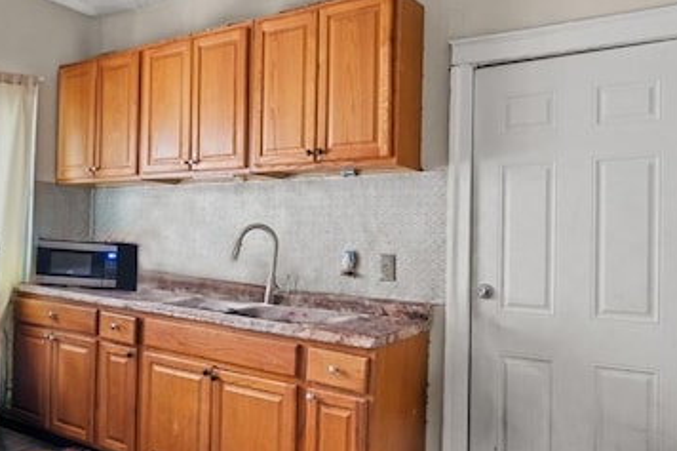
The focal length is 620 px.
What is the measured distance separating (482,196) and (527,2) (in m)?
0.79

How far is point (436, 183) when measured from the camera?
2.77 meters

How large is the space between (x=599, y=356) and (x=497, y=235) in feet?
1.93

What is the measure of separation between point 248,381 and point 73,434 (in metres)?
1.23

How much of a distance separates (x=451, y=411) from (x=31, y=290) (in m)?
2.30

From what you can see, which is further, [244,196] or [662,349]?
[244,196]

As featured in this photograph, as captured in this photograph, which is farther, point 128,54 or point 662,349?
point 128,54

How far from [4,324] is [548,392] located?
284 centimetres

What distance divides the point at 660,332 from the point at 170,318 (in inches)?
76.2

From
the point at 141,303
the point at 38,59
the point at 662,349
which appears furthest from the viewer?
the point at 38,59

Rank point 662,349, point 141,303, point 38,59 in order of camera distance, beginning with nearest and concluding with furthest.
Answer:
point 662,349 → point 141,303 → point 38,59

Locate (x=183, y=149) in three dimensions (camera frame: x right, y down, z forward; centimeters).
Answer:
(-80, -39, 312)

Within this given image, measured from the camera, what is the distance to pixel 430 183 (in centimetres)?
278

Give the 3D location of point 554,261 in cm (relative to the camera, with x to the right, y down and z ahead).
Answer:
(82, 14, 252)

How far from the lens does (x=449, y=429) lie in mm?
2648

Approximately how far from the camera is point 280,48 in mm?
2822

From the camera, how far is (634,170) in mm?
2390

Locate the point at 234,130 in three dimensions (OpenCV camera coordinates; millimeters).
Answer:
(-505, -456, 2933)

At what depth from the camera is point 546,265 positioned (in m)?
2.53

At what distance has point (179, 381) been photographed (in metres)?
2.67

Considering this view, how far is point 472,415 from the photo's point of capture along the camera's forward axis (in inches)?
104

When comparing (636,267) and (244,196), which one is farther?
(244,196)

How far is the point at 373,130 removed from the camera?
8.41ft
